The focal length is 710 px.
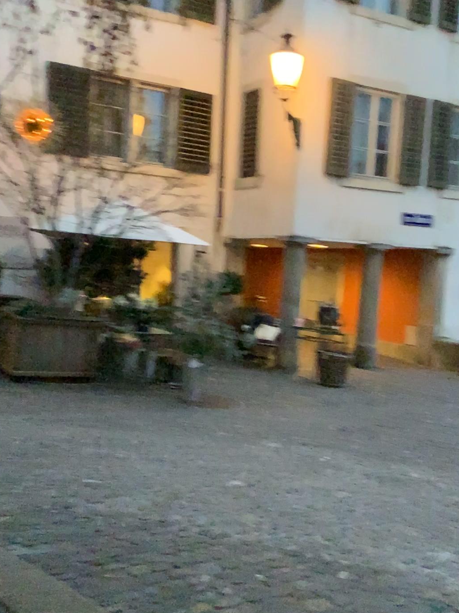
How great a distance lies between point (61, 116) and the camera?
3.75 meters

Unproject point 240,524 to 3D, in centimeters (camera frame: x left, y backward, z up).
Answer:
(-7, -413, -128)

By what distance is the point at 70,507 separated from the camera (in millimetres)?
4198

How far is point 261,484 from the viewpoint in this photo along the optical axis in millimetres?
4942

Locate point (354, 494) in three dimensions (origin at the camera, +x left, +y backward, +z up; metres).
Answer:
(-0.86, -4.82, -1.29)

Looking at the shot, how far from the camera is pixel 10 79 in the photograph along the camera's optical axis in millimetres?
3683

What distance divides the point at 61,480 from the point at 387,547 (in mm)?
2152

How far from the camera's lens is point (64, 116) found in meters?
3.75

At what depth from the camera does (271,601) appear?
3.23 meters

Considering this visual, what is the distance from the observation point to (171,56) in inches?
130

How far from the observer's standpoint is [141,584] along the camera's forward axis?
3320 millimetres

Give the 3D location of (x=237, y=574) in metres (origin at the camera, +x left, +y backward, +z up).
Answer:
(-0.04, -3.48, -1.33)

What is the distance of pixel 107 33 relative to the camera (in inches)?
141
